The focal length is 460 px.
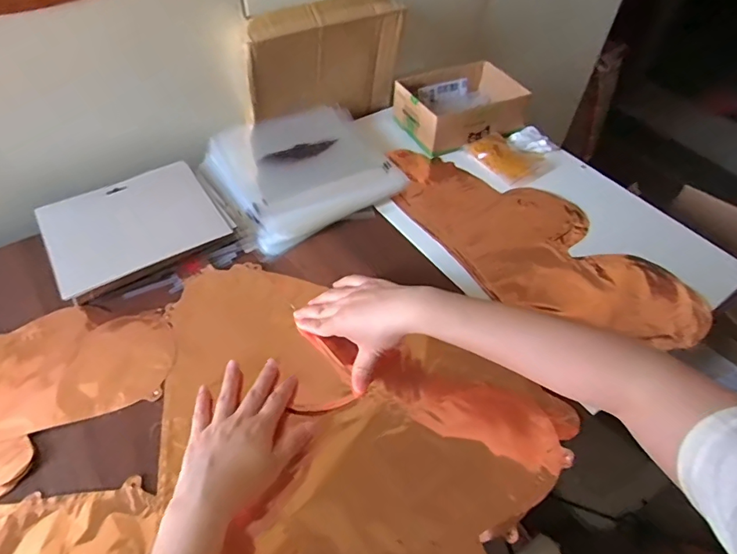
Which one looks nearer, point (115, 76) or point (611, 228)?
point (115, 76)

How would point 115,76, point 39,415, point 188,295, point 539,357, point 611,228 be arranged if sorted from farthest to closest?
point 611,228 > point 115,76 > point 188,295 > point 39,415 > point 539,357

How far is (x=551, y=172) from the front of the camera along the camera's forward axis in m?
0.779

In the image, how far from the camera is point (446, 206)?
0.699 meters

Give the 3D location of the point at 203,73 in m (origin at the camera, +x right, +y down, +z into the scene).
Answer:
(-0.232, -0.285, 0.653)

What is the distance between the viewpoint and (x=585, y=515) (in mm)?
785

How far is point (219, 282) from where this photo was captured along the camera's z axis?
1.805 ft

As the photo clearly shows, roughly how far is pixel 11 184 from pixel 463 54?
0.860 meters

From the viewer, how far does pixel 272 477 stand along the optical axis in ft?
1.321

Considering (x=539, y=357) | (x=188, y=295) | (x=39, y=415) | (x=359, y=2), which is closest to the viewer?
(x=539, y=357)

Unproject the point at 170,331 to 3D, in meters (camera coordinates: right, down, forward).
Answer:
(-0.221, 0.061, 0.520)

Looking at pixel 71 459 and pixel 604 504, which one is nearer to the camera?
pixel 71 459

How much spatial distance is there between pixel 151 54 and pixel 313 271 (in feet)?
1.162

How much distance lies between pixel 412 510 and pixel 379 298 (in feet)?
0.633

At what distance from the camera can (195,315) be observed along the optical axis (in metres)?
0.527

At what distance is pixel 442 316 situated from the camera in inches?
16.80

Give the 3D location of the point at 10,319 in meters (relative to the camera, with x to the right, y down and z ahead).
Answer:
(-0.400, 0.048, 0.520)

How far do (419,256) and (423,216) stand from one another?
95 millimetres

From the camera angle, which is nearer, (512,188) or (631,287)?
(631,287)

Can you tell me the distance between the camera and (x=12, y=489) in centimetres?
41.1

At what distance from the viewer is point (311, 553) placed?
0.380 m

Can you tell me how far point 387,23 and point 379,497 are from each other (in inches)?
24.83

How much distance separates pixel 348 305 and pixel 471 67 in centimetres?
57.4
